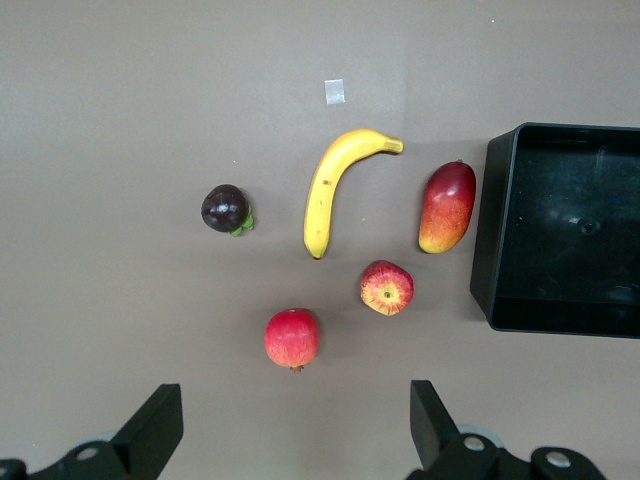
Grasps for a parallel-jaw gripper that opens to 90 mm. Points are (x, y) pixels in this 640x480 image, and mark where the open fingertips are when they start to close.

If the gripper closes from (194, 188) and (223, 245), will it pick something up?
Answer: No

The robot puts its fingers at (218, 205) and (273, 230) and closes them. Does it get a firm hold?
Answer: No

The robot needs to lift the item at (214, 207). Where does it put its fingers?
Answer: [[215, 178], [244, 236]]

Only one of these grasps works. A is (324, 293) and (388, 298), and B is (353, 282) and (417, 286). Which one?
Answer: B

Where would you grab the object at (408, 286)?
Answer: [[353, 295], [416, 272]]

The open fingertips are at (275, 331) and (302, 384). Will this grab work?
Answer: No

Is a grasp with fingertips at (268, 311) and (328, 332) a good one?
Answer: No

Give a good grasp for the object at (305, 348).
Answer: [[260, 328], [323, 343]]

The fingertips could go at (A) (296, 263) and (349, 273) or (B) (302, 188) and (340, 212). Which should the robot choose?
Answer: B

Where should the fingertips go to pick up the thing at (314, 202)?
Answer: [[308, 164], [344, 192]]

